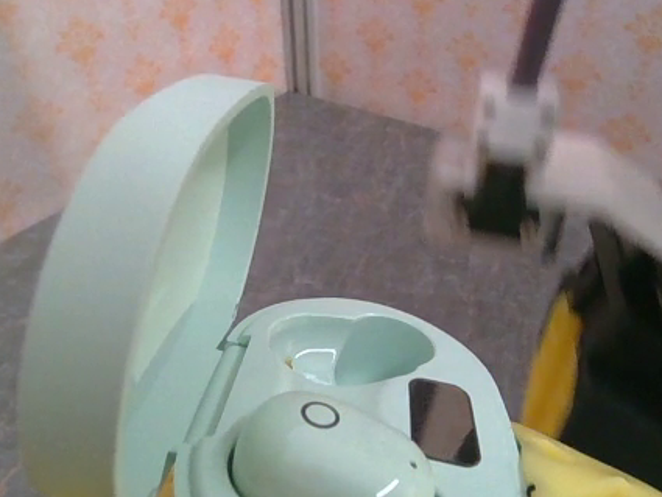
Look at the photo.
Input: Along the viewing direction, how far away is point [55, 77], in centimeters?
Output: 64.8 cm
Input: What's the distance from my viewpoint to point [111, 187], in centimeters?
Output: 5.3 cm
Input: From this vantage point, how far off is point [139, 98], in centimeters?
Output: 74.2 cm
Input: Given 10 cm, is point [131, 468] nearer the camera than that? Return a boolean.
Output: True
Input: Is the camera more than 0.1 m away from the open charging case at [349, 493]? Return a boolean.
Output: False
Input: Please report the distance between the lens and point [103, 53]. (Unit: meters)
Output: 0.684 m
